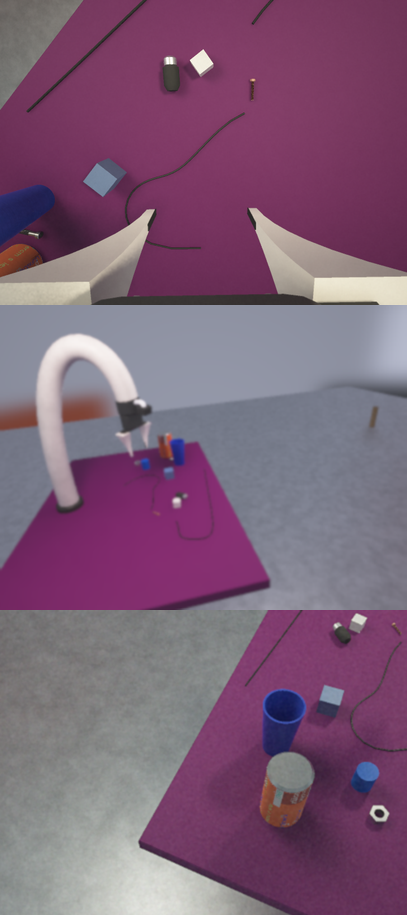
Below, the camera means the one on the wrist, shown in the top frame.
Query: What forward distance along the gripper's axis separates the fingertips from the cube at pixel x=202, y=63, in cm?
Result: 15.7 cm
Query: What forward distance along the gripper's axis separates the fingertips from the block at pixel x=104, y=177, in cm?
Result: 15.4 cm
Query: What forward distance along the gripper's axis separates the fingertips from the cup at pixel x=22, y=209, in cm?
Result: 13.3 cm
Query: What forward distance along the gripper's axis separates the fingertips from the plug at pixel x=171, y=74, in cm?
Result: 15.9 cm
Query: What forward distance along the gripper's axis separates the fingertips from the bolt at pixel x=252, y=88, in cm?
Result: 17.1 cm
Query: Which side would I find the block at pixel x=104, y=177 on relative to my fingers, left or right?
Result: Left
